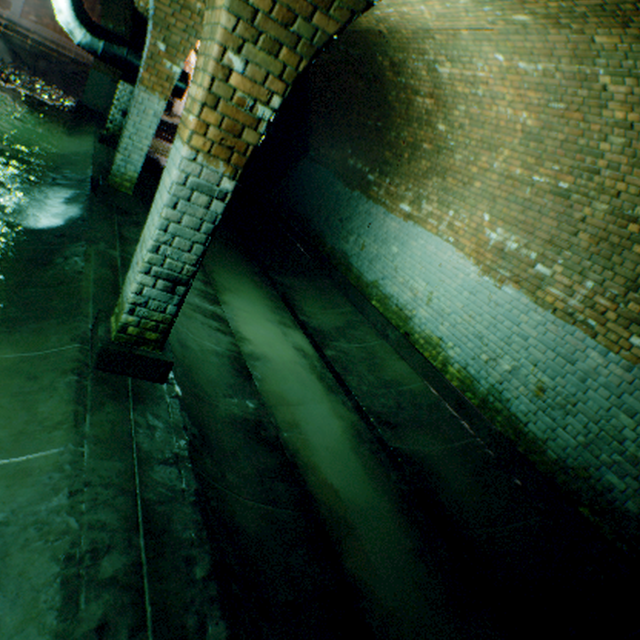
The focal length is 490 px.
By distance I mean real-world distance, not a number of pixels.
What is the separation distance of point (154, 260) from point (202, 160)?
830 mm

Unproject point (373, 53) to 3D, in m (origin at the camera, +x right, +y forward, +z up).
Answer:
(0.95, 9.49, 4.99)

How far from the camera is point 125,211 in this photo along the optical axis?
7906mm

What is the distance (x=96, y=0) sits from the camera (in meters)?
26.0

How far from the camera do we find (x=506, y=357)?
6.81 metres

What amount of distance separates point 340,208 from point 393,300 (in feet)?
11.1

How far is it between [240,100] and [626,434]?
5.01m

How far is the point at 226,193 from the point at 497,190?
520 centimetres

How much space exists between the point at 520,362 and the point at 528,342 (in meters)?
0.27

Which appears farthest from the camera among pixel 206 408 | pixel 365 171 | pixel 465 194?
pixel 365 171

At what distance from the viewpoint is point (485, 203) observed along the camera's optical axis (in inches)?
305

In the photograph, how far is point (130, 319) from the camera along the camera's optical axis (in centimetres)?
383

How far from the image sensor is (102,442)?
10.4ft

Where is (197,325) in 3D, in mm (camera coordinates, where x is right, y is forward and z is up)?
(-1582, 6183, -74)

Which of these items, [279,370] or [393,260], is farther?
[393,260]

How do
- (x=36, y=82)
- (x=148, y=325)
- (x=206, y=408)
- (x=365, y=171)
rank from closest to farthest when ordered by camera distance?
1. (x=148, y=325)
2. (x=206, y=408)
3. (x=365, y=171)
4. (x=36, y=82)

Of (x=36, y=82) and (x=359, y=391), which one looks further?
(x=36, y=82)

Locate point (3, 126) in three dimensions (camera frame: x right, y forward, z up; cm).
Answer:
(-724, 1075, 440)

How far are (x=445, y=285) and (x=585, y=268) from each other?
2.22 metres

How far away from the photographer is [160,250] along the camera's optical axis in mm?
3650

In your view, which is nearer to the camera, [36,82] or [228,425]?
[228,425]

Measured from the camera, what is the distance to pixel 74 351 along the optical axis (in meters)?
3.91

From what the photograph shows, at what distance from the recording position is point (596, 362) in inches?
230
